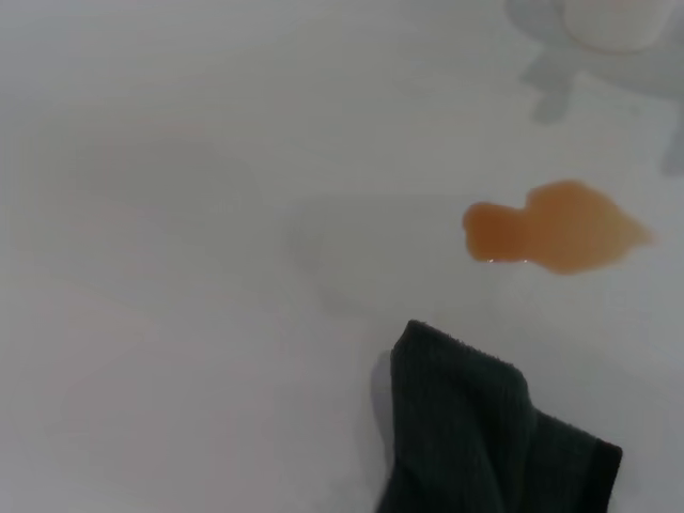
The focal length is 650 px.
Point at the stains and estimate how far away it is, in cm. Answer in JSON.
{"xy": [561, 228], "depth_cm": 29.4}
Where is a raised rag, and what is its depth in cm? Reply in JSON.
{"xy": [471, 438], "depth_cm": 22.2}
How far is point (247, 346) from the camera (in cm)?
25.9
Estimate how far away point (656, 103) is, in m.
0.342
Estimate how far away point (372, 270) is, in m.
0.281
